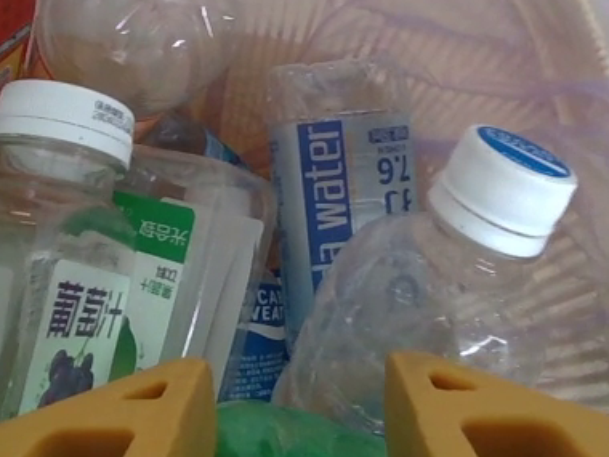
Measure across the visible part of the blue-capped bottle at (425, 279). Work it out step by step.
True size ≈ 5.4 cm
Opposite edges: (346, 246), (541, 329)
Size in the image = √((541 − 346)² + (329 − 246)²) = 212 px
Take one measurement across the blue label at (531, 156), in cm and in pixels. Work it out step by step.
True size ≈ 2.4 cm
Opposite edges: (478, 129), (569, 175)
Size in the image = √((569 − 478)² + (175 − 129)²) = 102 px
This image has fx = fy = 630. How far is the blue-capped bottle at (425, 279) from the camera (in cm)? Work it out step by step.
Depth = focal length × true size ÷ size in the image = 630 × 5.4 ÷ 212 = 16.0 cm
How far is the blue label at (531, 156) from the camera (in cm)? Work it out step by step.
Depth = focal length × true size ÷ size in the image = 630 × 2.4 ÷ 102 = 14.8 cm
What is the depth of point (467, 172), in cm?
15.0
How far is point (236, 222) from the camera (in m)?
0.212
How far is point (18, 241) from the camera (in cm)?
15.7
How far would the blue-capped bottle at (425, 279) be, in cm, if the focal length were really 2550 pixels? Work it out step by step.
Depth = focal length × true size ÷ size in the image = 2550 × 5.4 ÷ 212 = 65.0 cm
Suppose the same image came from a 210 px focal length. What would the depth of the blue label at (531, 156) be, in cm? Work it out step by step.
Depth = focal length × true size ÷ size in the image = 210 × 2.4 ÷ 102 = 4.9 cm
